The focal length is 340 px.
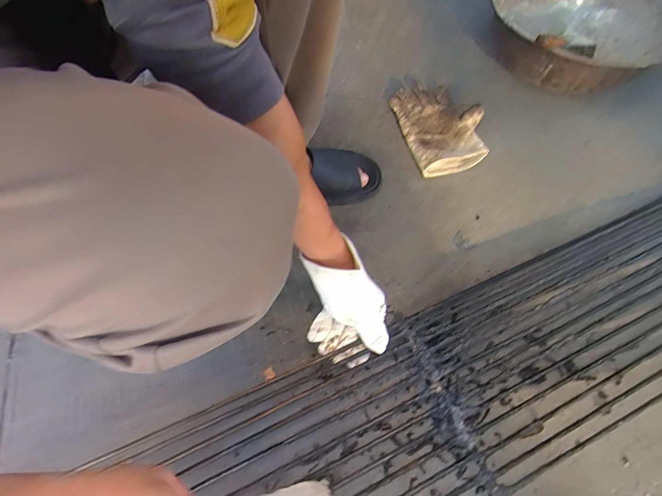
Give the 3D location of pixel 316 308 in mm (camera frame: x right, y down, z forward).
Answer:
(-21, 90, 506)

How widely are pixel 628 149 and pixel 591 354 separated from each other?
538 millimetres

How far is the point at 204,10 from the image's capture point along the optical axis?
0.694 feet

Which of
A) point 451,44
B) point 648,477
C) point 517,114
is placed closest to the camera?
point 648,477

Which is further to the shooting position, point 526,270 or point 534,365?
point 526,270

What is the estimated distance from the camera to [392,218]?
1.928 feet

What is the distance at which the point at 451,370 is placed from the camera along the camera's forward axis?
448mm

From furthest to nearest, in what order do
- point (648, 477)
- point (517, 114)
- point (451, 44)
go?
point (451, 44), point (517, 114), point (648, 477)

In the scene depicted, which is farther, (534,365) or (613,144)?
(613,144)

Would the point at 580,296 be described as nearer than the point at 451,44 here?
Yes

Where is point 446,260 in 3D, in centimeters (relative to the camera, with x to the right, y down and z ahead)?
(18.7, 2.0, 54.6)

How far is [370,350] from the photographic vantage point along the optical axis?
450mm

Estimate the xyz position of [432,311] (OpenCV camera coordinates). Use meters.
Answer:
(0.146, 0.091, 0.485)

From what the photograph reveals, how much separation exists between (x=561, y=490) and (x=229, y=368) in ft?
1.445

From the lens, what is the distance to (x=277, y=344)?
489 mm

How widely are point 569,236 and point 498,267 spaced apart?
14.3cm

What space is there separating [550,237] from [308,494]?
51.0 centimetres

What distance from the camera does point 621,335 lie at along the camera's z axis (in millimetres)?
476

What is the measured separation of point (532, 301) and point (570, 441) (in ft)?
0.583

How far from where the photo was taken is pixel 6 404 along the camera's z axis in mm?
460

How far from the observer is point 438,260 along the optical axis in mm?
548

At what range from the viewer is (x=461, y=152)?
1.968 feet

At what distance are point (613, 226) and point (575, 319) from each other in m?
0.185
